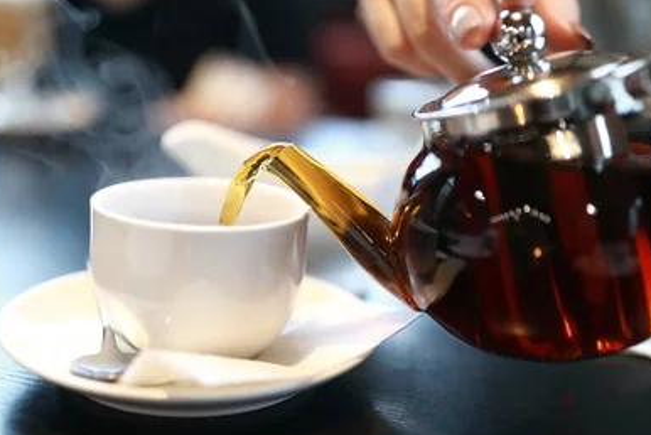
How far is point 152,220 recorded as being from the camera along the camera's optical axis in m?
0.59

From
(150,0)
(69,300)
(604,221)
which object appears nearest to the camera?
(604,221)

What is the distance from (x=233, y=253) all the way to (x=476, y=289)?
121 millimetres

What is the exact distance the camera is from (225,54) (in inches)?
83.8

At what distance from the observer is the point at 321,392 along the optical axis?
0.53 metres

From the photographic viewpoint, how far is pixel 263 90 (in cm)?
169

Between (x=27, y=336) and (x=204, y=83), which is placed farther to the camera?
(x=204, y=83)

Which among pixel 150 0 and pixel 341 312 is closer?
pixel 341 312

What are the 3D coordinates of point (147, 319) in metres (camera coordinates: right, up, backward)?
(-0.09, -0.05, -0.52)

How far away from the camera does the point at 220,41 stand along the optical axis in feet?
7.07

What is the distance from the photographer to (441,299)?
0.49 metres

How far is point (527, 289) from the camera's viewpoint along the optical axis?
1.50 ft

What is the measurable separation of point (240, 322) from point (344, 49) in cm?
222

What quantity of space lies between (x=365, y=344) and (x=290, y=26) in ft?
5.81

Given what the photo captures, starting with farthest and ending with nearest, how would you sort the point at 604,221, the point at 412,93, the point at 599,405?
the point at 412,93
the point at 599,405
the point at 604,221

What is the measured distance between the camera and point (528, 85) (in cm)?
46

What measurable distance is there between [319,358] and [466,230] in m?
0.13

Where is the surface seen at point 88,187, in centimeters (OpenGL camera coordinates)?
(-23, 3, -101)

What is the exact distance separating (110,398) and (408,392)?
0.52ft

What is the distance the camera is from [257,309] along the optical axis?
20.7 inches

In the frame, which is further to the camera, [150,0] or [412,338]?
[150,0]

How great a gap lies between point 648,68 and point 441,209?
0.12 meters

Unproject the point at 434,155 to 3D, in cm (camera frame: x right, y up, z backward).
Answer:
(5, 3, -50)
